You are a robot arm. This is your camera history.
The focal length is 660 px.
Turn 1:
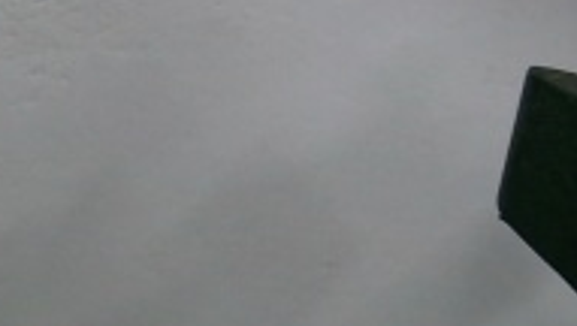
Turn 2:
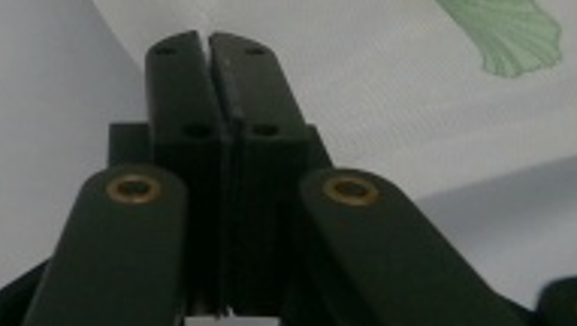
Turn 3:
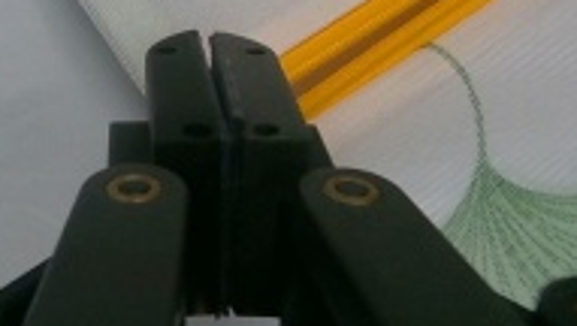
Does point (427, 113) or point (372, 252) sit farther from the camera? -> point (427, 113)
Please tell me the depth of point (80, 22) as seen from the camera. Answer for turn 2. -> 0.166 meters
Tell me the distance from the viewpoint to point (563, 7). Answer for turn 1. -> 0.153 meters
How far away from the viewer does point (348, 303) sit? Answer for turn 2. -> 0.068 meters
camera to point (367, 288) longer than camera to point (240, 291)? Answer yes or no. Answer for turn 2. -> no
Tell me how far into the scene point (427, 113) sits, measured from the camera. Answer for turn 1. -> 0.140 meters
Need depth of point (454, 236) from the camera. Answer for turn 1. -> 0.132 meters
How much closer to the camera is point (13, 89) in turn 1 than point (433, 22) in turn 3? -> 0.020 meters
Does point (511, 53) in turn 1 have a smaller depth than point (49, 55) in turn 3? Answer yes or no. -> no
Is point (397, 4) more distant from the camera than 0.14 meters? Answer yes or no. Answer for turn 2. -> yes
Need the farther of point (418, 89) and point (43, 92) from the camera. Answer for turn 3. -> point (418, 89)
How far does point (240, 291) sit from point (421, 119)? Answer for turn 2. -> 0.098 meters
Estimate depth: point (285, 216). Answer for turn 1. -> 0.129 meters
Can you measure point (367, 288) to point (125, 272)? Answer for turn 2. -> 0.023 meters
